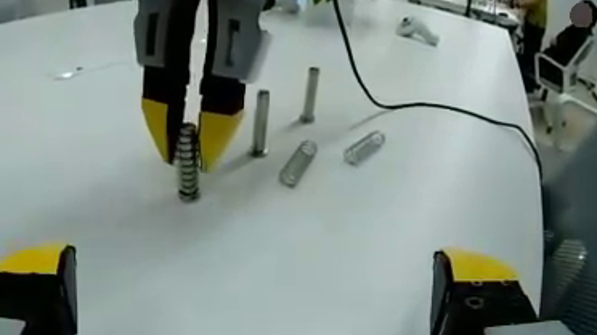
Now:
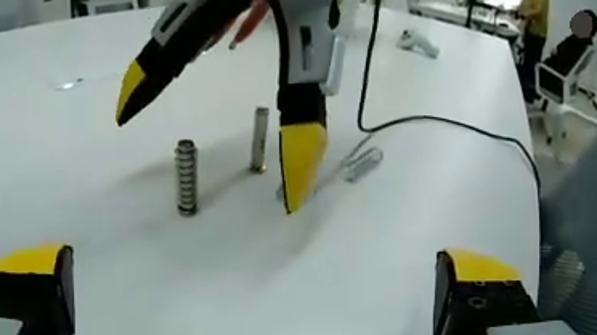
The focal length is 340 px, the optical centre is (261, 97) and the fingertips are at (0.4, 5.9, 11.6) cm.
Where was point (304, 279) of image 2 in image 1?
[305, 266]
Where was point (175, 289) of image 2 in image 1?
[176, 277]
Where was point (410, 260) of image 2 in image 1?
[411, 247]
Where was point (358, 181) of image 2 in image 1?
[360, 165]
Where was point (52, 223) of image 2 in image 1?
[50, 216]
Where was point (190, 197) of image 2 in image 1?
[191, 181]
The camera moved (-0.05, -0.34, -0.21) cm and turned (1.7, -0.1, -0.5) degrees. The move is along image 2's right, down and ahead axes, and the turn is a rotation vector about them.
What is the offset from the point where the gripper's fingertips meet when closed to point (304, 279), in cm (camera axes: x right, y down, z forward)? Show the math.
In image 1: (305, 266)
Lens distortion: too large to triangulate
Estimated depth ≈ 18.6 cm
Right of the camera ≈ 2.6 cm
Down from the camera ≈ 11.2 cm
Offset = (right, down, depth) - fingertips = (2.6, 11.2, 18.6) - (0.4, 5.9, 11.6) = (2.2, 5.3, 7.0) cm
If I closed now, would that point be between the fingertips? no
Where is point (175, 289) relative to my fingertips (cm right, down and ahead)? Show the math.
In image 1: (176, 277)
Lens distortion: too large to triangulate
Estimated depth ≈ 17.1 cm
Right of the camera ≈ -5.0 cm
Down from the camera ≈ 11.2 cm
Offset = (right, down, depth) - fingertips = (-5.0, 11.2, 17.1) - (0.4, 5.9, 11.6) = (-5.4, 5.3, 5.5) cm
If I closed now, would that point be between the fingertips? no
